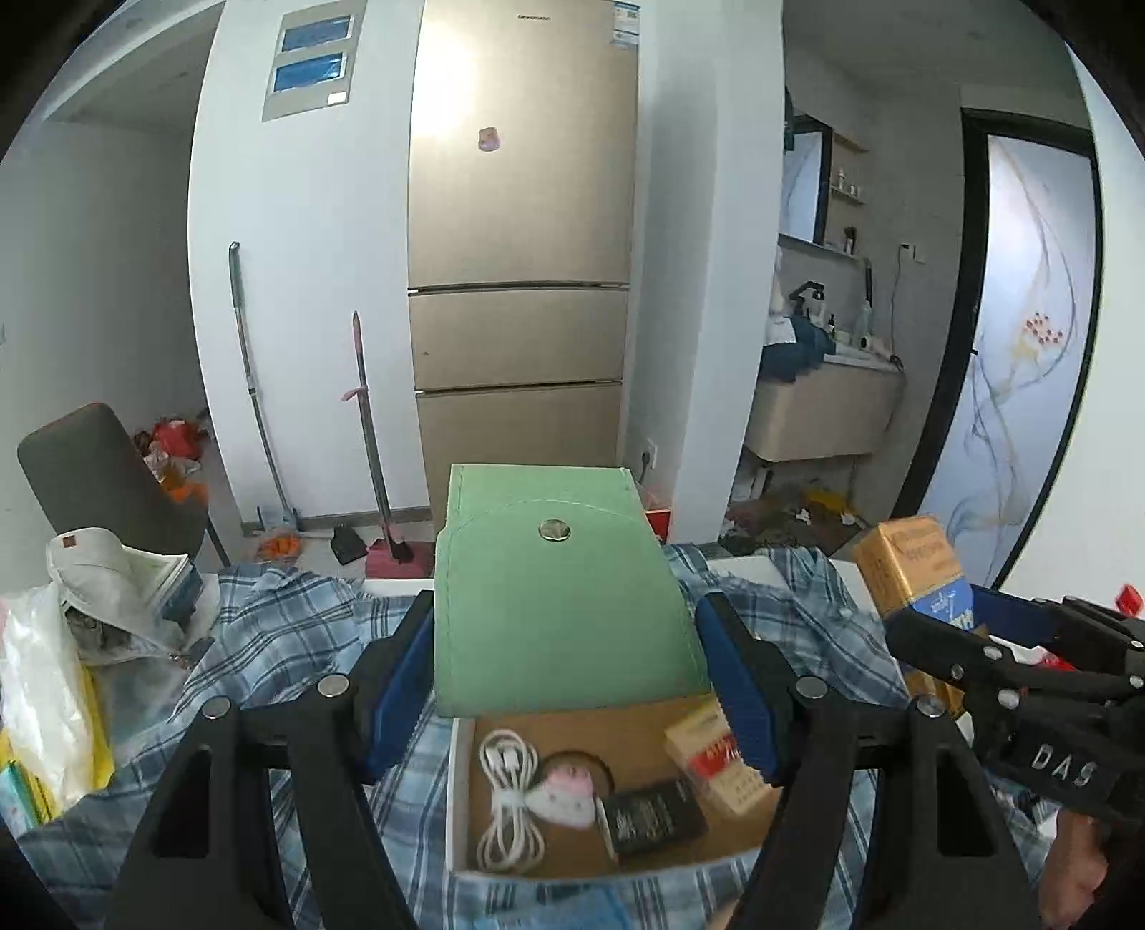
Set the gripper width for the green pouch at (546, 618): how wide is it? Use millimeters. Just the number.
68

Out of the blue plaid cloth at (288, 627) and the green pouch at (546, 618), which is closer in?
green pouch

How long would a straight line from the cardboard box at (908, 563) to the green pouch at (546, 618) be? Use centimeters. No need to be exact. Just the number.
14

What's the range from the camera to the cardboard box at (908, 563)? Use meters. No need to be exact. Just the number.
0.13

